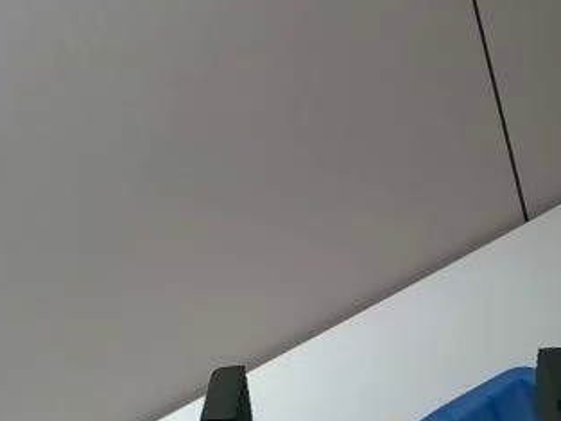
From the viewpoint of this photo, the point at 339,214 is 57 cm away.
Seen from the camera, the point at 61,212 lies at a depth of 49 cm.
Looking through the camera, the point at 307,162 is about 55 cm away.
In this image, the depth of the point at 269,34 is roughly 51 cm.
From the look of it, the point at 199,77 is 50 cm from the camera.
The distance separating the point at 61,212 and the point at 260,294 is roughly 16 cm.
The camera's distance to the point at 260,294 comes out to 56 cm.
